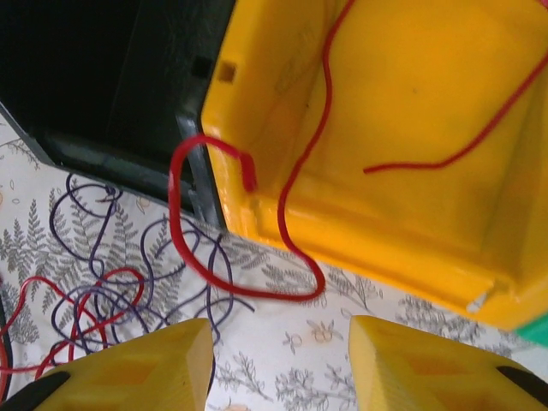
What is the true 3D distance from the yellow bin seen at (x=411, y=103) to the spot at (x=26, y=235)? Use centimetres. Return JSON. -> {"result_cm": 25.7}
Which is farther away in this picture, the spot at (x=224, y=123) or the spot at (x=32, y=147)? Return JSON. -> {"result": "spot at (x=32, y=147)"}
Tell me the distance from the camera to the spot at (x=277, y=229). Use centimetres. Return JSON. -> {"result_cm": 13.9}
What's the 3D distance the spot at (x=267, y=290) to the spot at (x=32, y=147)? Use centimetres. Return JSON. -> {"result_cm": 14.5}
